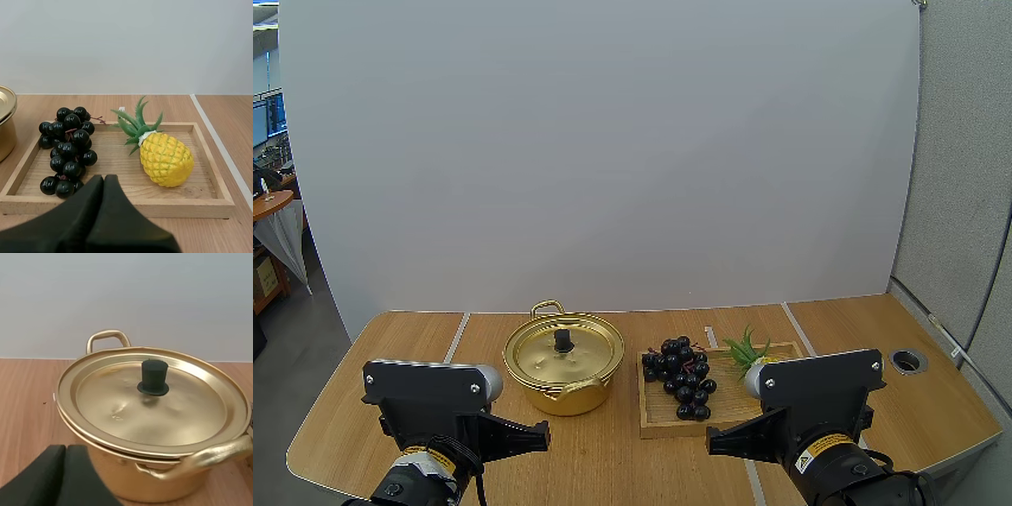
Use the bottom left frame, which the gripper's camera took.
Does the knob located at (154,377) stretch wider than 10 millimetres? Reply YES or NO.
YES.
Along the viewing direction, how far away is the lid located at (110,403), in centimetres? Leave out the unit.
28
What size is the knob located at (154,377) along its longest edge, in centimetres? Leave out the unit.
3
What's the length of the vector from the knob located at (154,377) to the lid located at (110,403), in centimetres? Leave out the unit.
4
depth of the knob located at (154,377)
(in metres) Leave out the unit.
0.28
